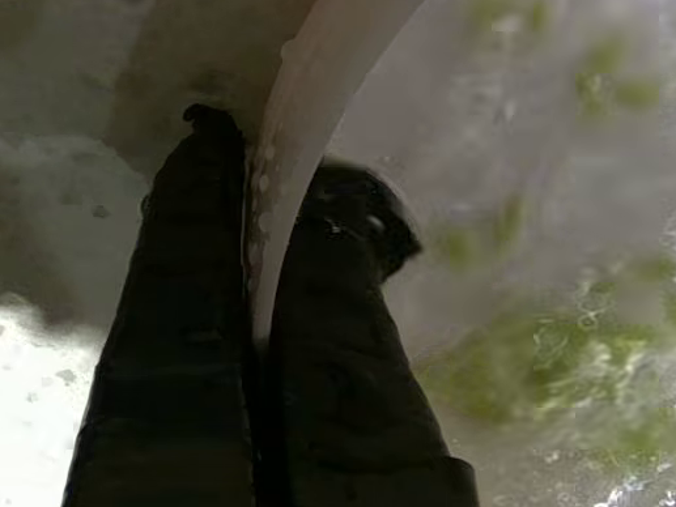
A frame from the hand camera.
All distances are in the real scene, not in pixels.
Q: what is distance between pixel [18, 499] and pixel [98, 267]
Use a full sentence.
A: Pixel [98, 267] lies at a distance from pixel [18, 499] of about 55 mm.
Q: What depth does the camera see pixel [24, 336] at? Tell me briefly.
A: The camera sees pixel [24, 336] at a depth of 139 mm.
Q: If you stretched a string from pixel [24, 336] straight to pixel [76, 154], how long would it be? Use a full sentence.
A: A string stretched from pixel [24, 336] to pixel [76, 154] would measure 35 mm.
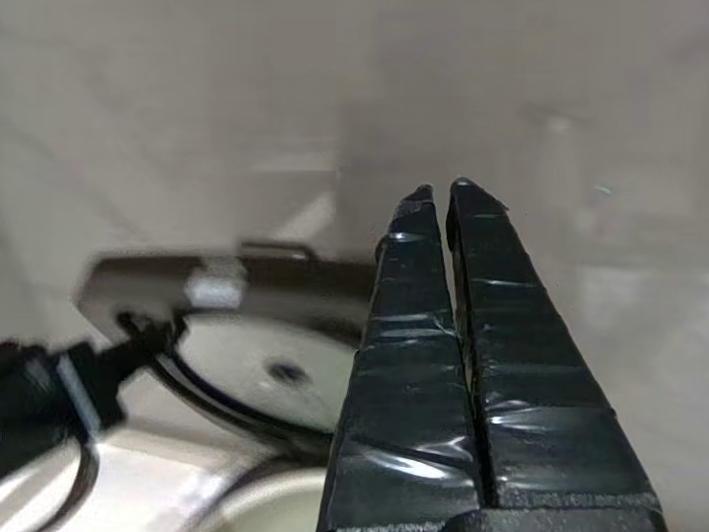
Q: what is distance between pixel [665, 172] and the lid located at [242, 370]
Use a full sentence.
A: The lid located at [242, 370] lies at a distance from pixel [665, 172] of about 367 mm.
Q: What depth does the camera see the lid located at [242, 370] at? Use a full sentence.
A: The camera sees the lid located at [242, 370] at a depth of 522 mm.
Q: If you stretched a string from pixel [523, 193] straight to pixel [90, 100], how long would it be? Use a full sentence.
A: A string stretched from pixel [523, 193] to pixel [90, 100] would measure 478 mm.
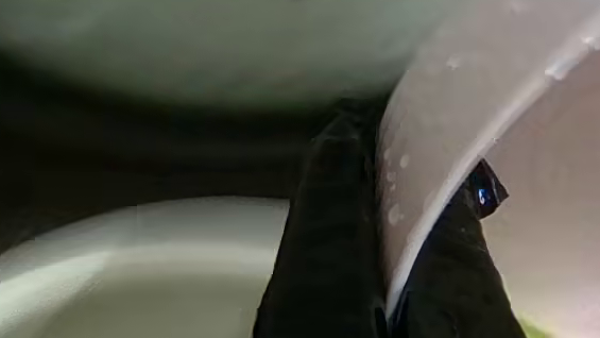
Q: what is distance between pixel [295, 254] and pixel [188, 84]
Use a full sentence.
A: Pixel [188, 84] lies at a distance from pixel [295, 254] of about 117 mm.
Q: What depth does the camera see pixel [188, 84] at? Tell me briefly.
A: The camera sees pixel [188, 84] at a depth of 206 mm.
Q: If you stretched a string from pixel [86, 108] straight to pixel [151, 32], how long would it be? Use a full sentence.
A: A string stretched from pixel [86, 108] to pixel [151, 32] would measure 34 mm.
